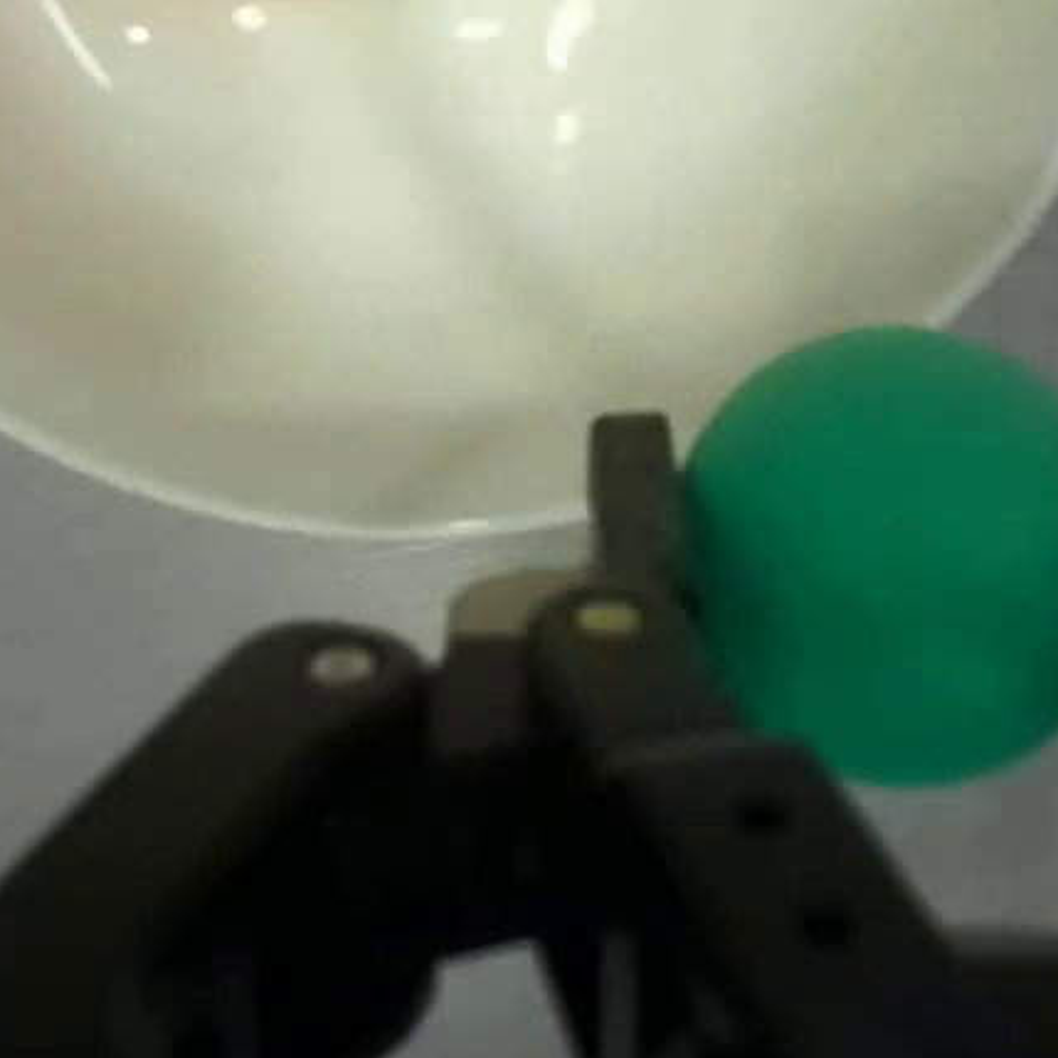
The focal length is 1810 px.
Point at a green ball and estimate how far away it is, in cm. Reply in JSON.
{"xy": [906, 499], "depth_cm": 14.6}
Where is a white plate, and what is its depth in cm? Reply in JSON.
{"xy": [358, 203], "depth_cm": 26.8}
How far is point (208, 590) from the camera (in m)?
0.317
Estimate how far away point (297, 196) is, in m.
0.268
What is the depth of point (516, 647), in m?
0.131
